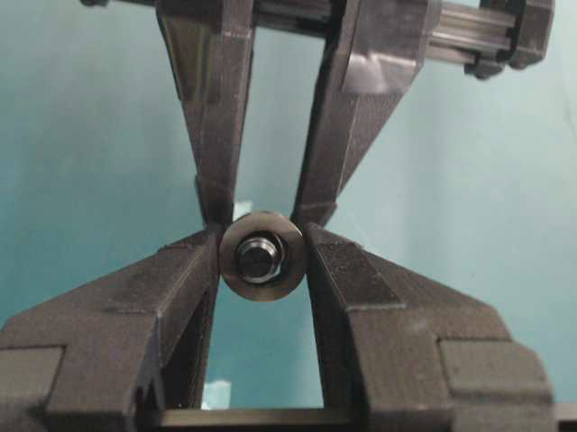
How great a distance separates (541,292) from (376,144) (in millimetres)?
87

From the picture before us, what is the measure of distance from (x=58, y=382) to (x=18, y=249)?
5.43 inches

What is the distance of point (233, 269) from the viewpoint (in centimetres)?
14.6

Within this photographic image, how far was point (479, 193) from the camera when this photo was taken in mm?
237

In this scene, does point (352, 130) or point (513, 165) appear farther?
point (513, 165)

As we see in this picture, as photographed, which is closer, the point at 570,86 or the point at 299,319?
the point at 299,319

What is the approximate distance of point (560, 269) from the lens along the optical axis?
0.228 m

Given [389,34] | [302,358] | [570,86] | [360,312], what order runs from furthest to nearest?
[570,86] → [302,358] → [389,34] → [360,312]

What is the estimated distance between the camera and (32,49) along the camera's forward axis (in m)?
0.229

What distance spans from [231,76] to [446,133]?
0.504 feet

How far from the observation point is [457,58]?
0.139 metres

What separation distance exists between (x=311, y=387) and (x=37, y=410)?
0.134 meters

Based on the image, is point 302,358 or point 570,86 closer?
point 302,358

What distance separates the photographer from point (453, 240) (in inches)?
8.84

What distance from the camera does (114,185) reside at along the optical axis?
0.208 metres

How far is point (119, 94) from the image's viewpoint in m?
0.227

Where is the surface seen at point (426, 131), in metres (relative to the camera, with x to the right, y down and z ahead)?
(0.064, -0.035, 0.247)

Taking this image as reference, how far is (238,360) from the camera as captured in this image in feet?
0.612

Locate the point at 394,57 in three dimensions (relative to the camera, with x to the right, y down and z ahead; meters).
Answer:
(0.023, -0.031, 0.116)

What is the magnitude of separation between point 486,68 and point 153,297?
0.331 ft

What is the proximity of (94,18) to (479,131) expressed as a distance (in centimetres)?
17.3

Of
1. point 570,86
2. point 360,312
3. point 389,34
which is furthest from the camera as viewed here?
point 570,86

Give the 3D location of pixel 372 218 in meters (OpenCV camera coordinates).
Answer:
(0.037, 0.002, 0.222)
